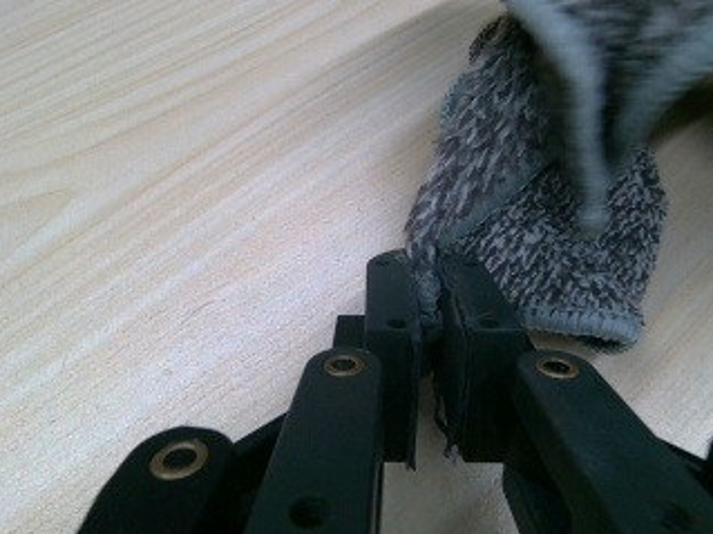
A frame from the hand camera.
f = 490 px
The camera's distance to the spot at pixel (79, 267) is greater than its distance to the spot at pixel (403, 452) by 5.5 centimeters.
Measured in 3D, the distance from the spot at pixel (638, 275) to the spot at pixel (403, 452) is 5.6 centimeters.
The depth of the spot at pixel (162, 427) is 10.8 centimeters.
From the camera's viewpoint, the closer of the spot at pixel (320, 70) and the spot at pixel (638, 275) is the spot at pixel (638, 275).
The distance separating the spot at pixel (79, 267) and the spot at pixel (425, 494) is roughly 10.5 centimeters.
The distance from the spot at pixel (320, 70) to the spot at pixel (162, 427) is 12.2 centimeters.
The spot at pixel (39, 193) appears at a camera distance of 14.7 centimeters.
